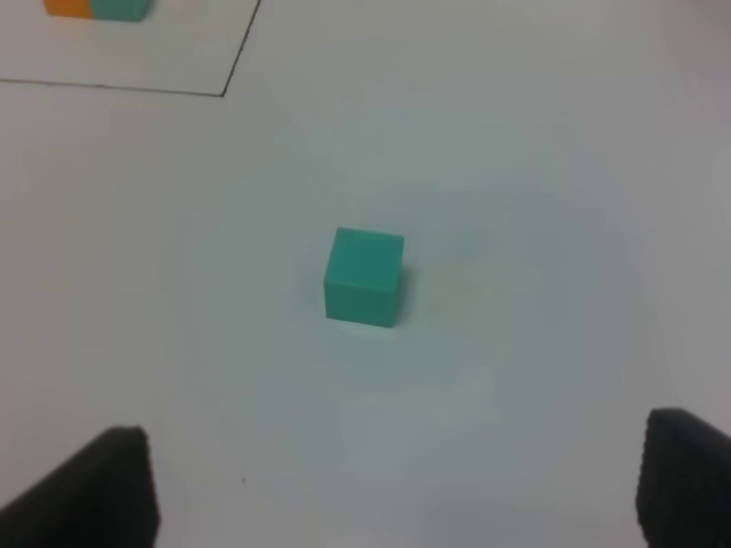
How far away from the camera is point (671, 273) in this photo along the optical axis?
0.445 m

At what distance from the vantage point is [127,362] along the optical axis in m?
0.398

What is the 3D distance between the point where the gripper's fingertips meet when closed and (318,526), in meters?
0.245

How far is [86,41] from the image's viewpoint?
1.901 feet

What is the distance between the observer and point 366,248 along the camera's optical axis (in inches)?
15.90

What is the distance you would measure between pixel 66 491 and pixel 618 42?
0.606 metres

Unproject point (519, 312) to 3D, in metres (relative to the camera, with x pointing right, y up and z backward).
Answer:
(0.092, -0.023, -0.425)

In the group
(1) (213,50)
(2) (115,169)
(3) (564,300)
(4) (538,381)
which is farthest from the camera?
(1) (213,50)

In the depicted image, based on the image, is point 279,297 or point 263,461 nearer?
point 263,461

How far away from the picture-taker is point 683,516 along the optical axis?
0.105 meters

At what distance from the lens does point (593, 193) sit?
48.7 cm

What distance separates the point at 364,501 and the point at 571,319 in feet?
0.551

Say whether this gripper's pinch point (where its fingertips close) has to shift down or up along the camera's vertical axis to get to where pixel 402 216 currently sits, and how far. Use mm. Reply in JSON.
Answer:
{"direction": "up", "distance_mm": 70}

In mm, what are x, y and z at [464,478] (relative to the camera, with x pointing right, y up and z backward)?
(50, -105, -361)

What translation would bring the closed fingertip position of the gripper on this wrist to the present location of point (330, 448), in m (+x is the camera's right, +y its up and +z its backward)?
(-0.022, -0.062, -0.249)

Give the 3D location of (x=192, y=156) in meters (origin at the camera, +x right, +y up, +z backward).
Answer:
(-0.126, 0.085, -0.500)

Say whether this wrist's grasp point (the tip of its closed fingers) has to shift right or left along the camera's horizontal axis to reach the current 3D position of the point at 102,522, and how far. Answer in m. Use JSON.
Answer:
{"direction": "left", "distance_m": 0.040}

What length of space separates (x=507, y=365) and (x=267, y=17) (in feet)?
1.251

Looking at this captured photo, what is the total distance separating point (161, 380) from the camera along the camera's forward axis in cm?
39.1

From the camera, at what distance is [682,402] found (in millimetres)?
390

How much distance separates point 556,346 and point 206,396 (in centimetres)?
20.4

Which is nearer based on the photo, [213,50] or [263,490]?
[263,490]

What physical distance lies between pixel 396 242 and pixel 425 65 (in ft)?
0.739

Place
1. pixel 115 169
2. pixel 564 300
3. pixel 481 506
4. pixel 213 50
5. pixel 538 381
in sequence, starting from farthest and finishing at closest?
pixel 213 50 > pixel 115 169 > pixel 564 300 > pixel 538 381 > pixel 481 506

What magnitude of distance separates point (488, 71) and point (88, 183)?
319 millimetres

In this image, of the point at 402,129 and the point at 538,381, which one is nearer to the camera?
the point at 538,381

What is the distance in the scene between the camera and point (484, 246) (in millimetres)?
456
